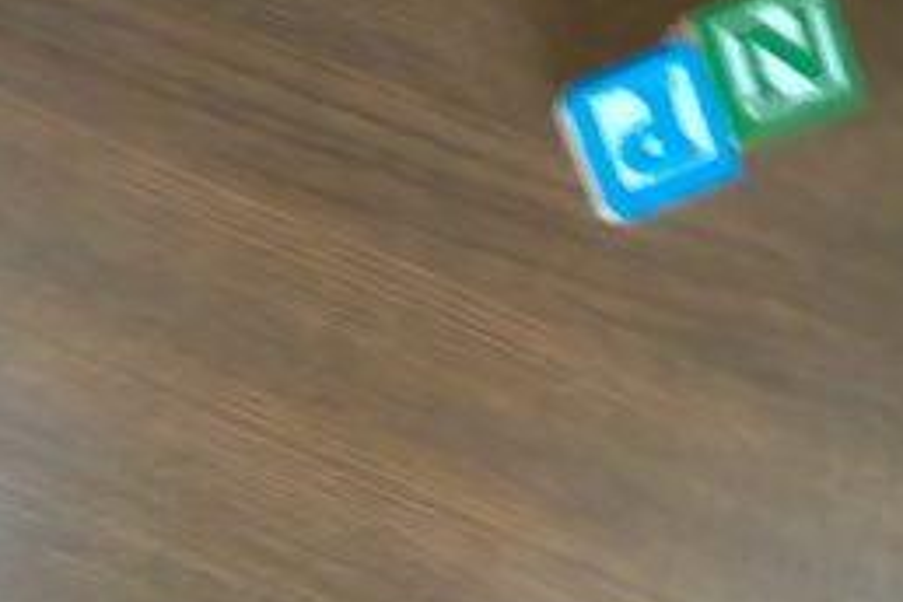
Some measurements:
would the blue-faced cube at (x=638, y=113) be more than 70 mm across
Answer yes or no. -> No
Report the depth value at the blue-faced cube at (x=638, y=113). (in millimeters) -> 250 mm
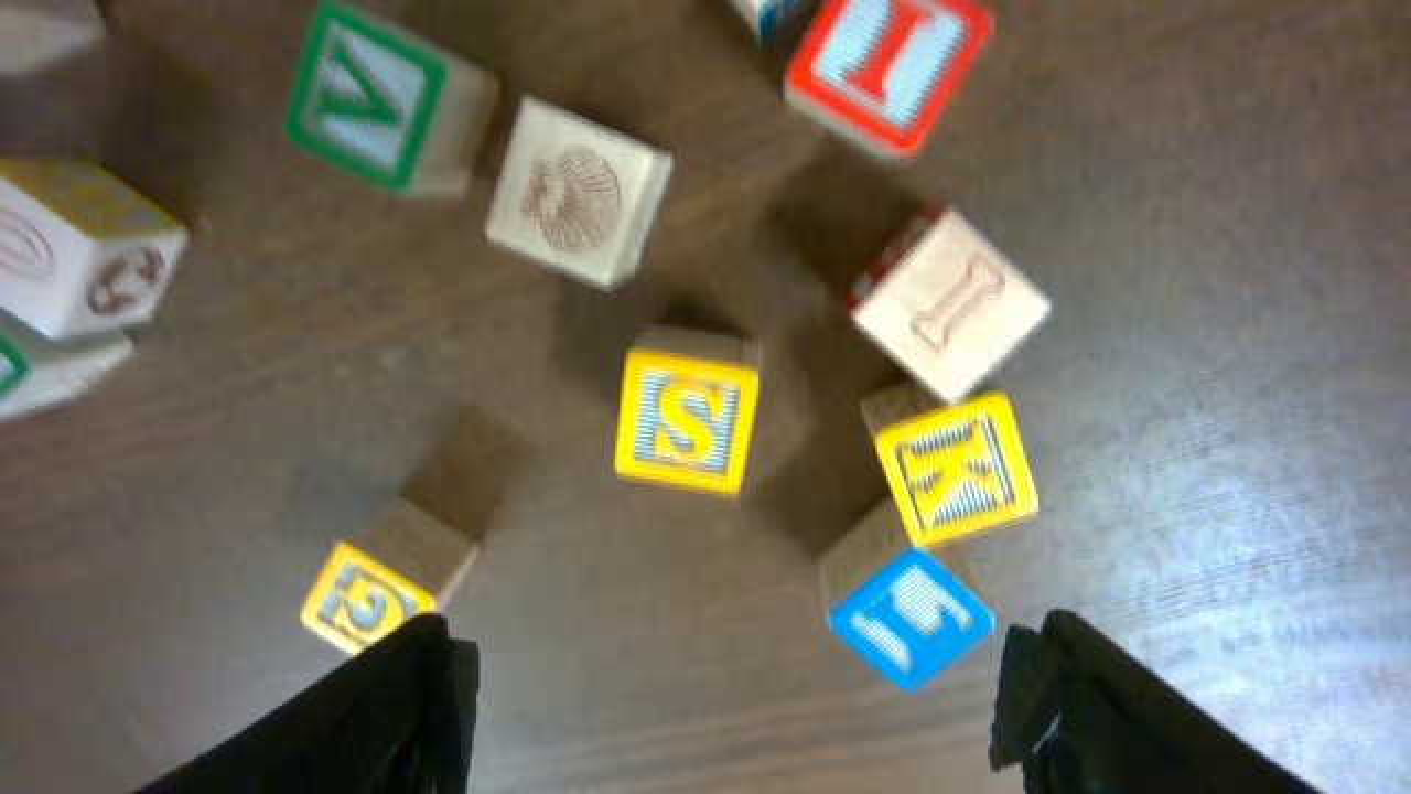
Report the depth value at the blue-faced cube at (x=909, y=616). (in millimeters) -> 174 mm
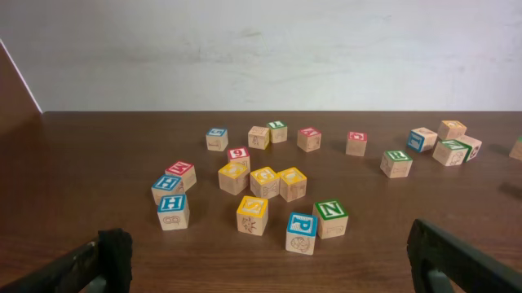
Report the depth value at the stray cube at (x=302, y=229). (in millimeters) -> 278 mm
